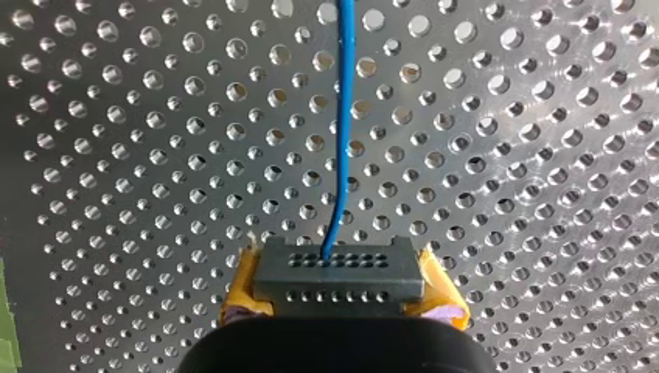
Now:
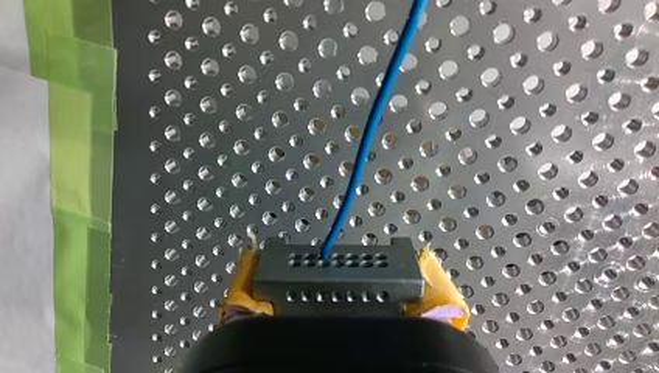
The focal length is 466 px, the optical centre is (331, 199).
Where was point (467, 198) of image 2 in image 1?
[372, 116]
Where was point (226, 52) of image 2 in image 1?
out of view
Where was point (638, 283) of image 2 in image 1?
[561, 199]
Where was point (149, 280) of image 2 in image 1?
[39, 238]
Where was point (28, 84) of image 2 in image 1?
out of view
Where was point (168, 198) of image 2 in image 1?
[41, 141]
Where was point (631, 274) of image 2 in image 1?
[554, 189]
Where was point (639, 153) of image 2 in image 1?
[553, 50]
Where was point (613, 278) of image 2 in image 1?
[534, 196]
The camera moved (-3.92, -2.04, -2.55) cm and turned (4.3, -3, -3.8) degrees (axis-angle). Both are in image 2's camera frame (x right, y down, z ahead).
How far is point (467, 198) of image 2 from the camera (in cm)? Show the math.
In image 1: (372, 116)
Lens distortion: small
Corrected for the turn = (372, 116) rotated by (-4.3, 3, 3.8) degrees = (400, 155)
Parallax in x = 400 - 467 = -67 px
Pixels from centre = 400 - 331 = 69 px
Depth = (focal length · move right - pixels from centre · move ahead) / parallax = (466 · (-3.92) - 69 · (-2.55)) / (-67) = (-1826.72 - (-175.95)) / (-67) = -1650.77 / (-67) = 24.6 cm
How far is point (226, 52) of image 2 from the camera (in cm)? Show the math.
In image 1: out of view, so can't triangulate
Depth by eye ≈ 24.2 cm
